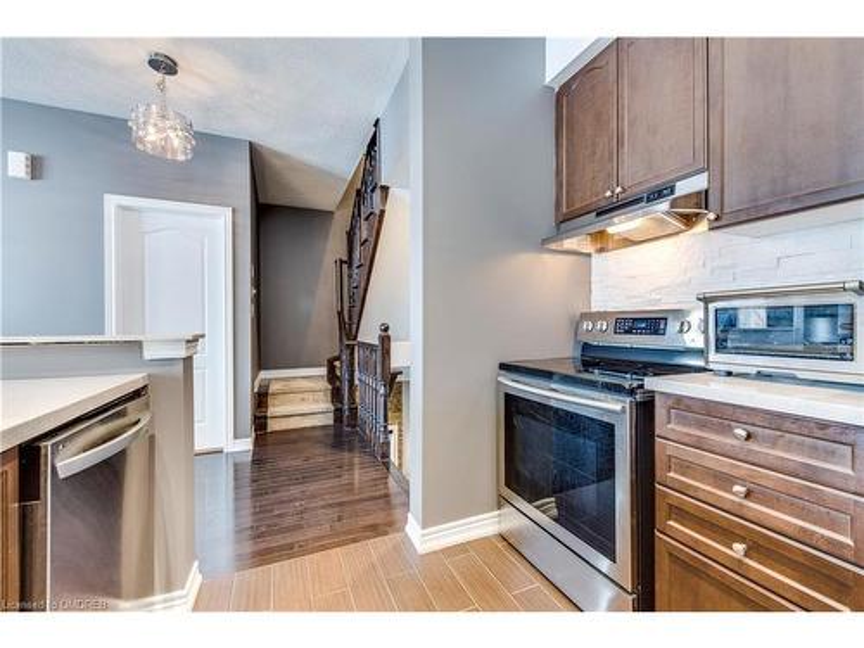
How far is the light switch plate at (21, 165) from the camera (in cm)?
264.8
